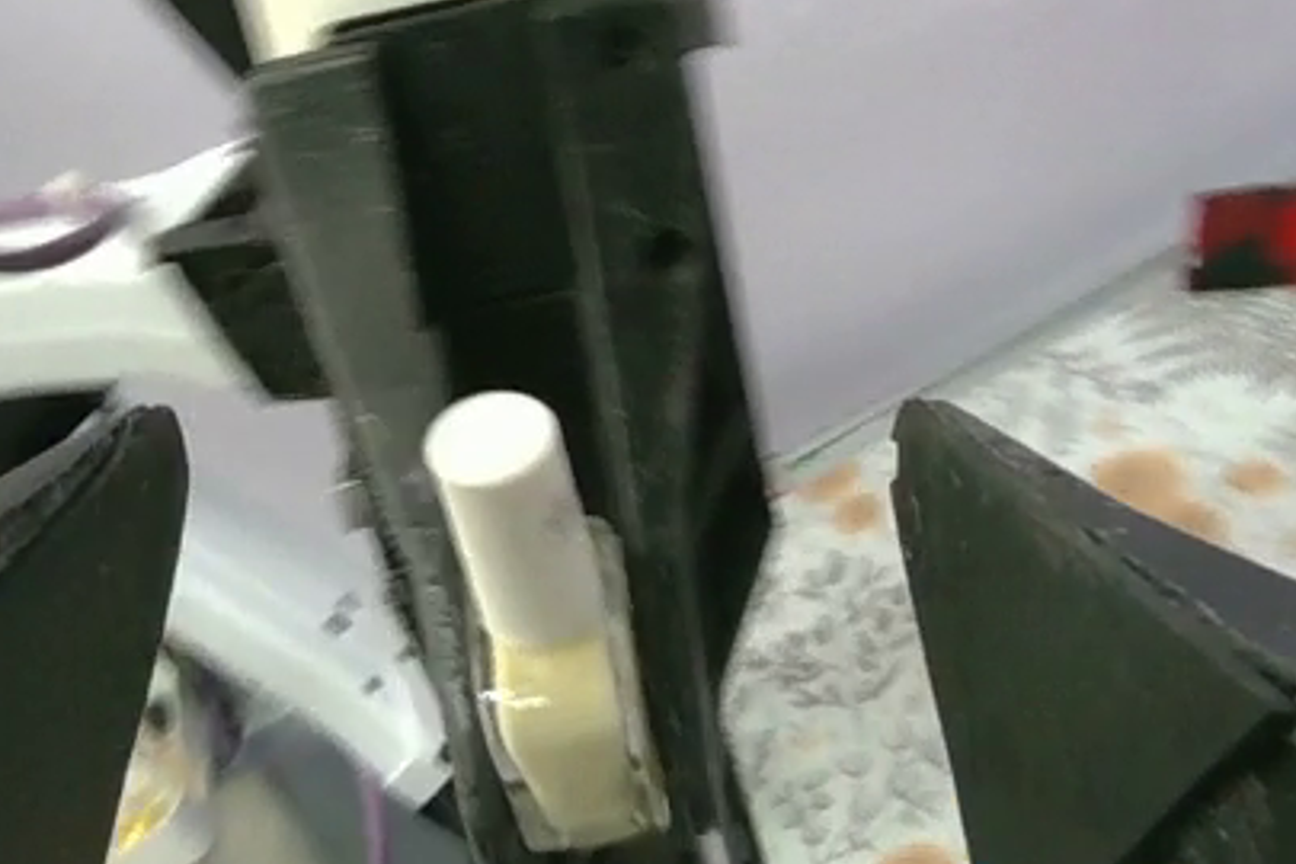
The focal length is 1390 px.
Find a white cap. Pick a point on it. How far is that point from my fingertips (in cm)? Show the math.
Where the fingertips would meet: pixel (533, 433), depth ~ 14.9 cm
White cap: pixel (494, 440), depth ~ 16.4 cm
Forward = object depth - fingertip depth = 16.4 - 14.9 = 1.5 cm
Right of the fingertips ~ -0.5 cm
Down from the fingertips ~ 0.3 cm
Straight-line distance = sqrt(forward**2 + right**2 + down**2) = sqrt(1.5**2 + (-0.5)**2 + 0.3**2) = 1.6 cm
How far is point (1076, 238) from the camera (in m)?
0.844
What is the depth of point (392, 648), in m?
0.532
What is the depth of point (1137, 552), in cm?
10.0
